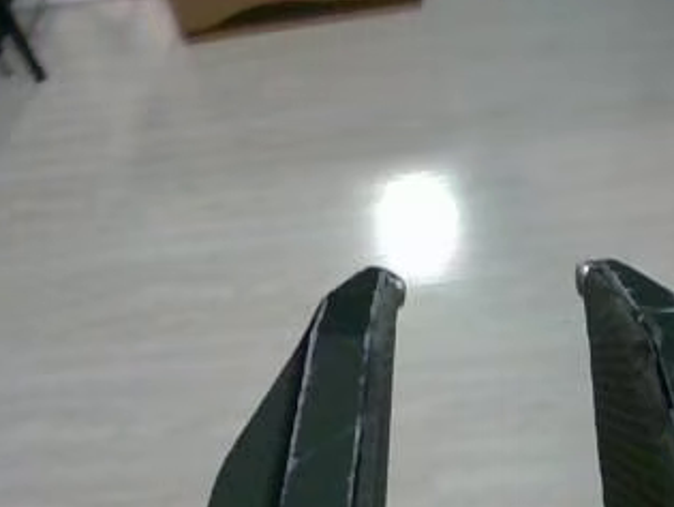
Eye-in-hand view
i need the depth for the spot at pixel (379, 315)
94 millimetres.
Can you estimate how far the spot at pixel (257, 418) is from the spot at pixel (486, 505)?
831 millimetres.
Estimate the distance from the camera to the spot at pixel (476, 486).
878 millimetres.
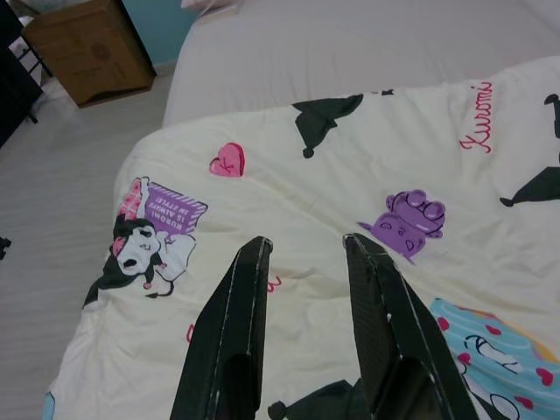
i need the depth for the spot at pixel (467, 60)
790 millimetres.
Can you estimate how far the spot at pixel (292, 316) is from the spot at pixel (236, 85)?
567 millimetres.
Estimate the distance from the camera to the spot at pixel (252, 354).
70 millimetres.
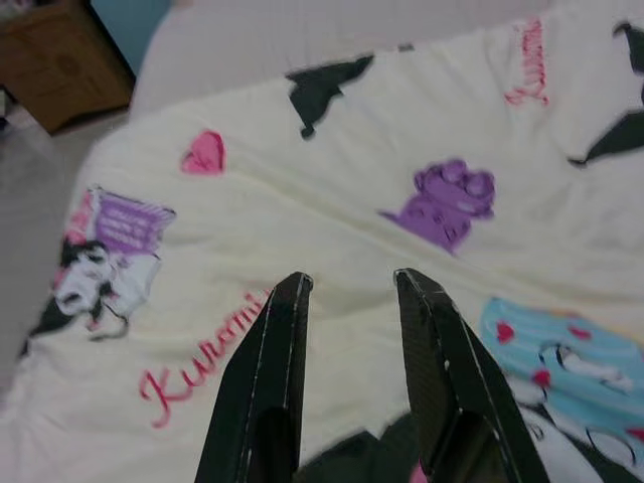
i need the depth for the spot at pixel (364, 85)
525 millimetres.
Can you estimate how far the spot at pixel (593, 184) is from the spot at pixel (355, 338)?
268 millimetres.
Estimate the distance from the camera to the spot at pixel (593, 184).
387 millimetres.
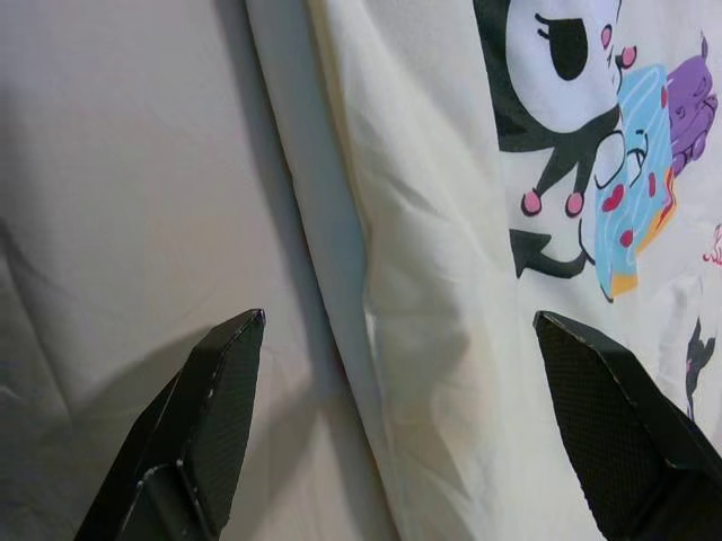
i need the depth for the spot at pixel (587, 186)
193 millimetres.
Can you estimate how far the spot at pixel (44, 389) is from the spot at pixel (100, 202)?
46 millimetres.
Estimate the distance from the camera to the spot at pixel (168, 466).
65 millimetres.
